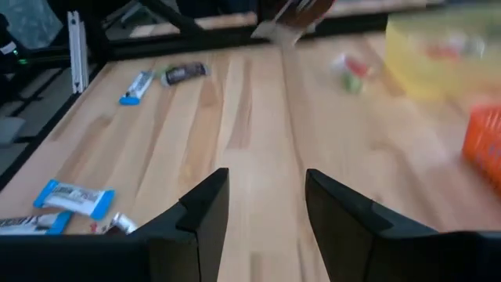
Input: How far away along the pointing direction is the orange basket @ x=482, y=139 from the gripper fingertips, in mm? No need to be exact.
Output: 130 mm
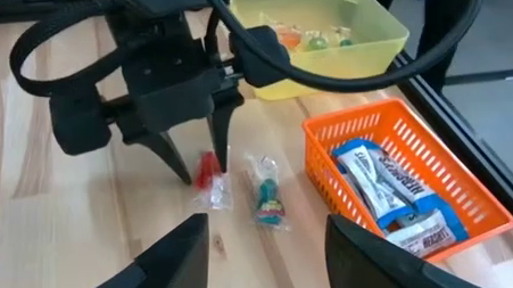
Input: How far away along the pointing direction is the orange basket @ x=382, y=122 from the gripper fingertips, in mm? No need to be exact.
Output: 271 mm
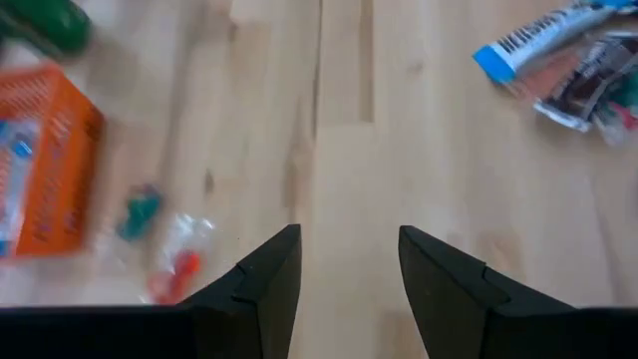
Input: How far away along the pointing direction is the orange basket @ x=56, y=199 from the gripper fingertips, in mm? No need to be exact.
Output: 120 mm
